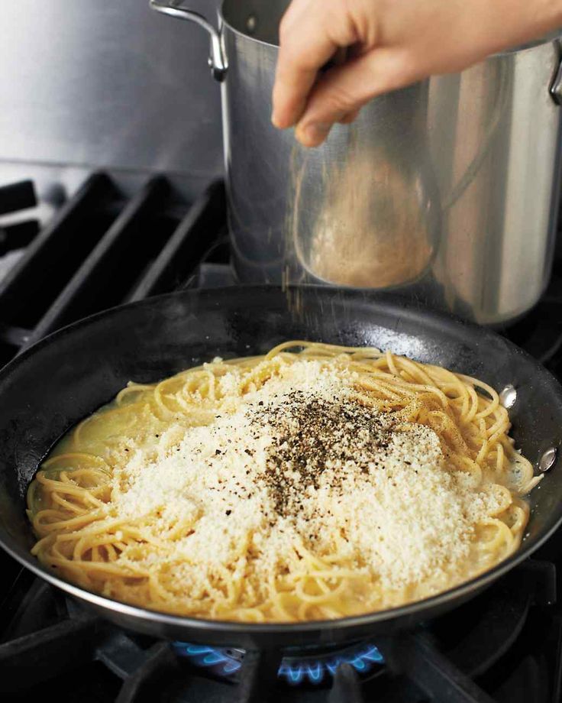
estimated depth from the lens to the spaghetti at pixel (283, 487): 68cm
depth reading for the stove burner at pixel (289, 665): 63cm
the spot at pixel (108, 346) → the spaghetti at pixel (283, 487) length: 16cm
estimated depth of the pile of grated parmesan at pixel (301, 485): 68cm
